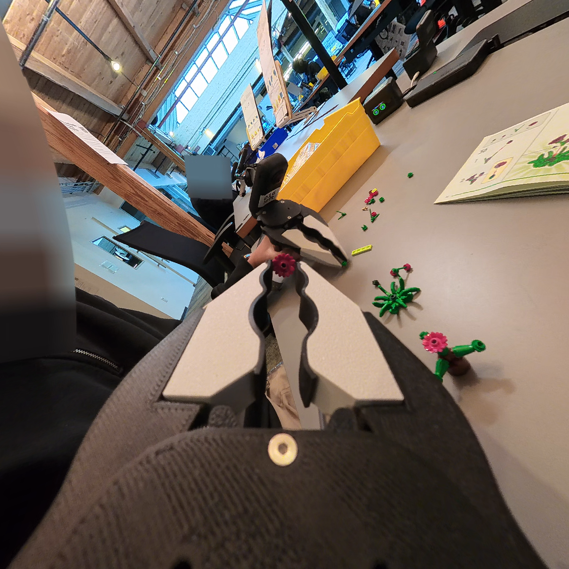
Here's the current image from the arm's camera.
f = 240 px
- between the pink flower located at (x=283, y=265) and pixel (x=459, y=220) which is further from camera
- pixel (x=459, y=220)
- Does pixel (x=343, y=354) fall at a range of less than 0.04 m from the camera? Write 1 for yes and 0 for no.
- 0
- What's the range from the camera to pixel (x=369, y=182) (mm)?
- around 458 mm
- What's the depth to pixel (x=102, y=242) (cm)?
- around 438.3 cm
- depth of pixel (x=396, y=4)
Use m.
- around 1.759 m
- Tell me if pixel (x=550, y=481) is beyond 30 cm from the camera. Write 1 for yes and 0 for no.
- 0
